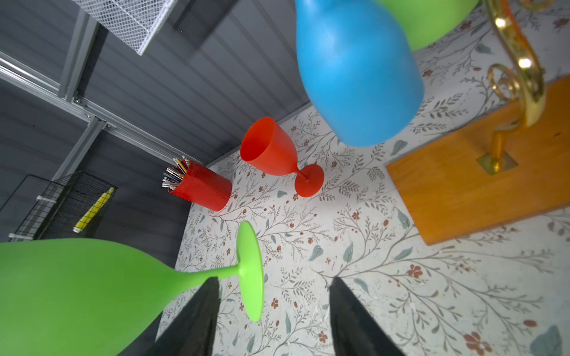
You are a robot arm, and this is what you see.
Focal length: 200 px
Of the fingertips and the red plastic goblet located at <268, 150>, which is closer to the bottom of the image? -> The fingertips are nearer the bottom of the image than the red plastic goblet located at <268, 150>.
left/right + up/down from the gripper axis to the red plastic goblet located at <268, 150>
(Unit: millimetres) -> Move the gripper 7 mm to the left and 22 mm down.
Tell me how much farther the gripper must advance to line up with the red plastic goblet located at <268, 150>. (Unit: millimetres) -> Looks like 230 mm.
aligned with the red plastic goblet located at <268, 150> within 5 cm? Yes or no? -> yes
